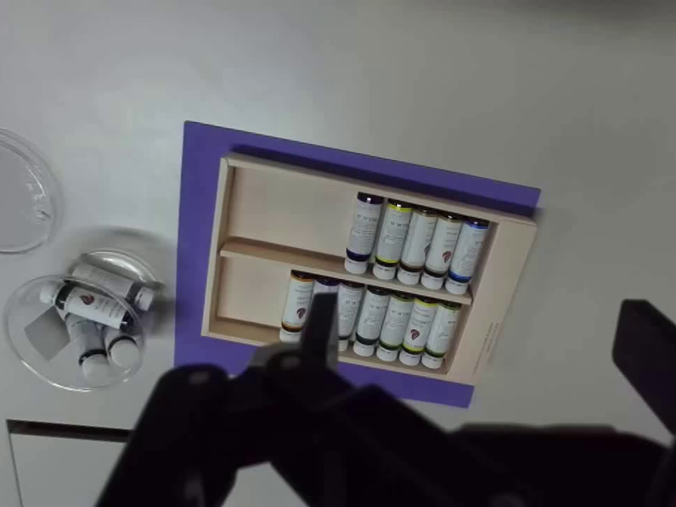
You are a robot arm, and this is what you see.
range delta point column 617, row 384 minus point column 565, row 75 = 0.129 m
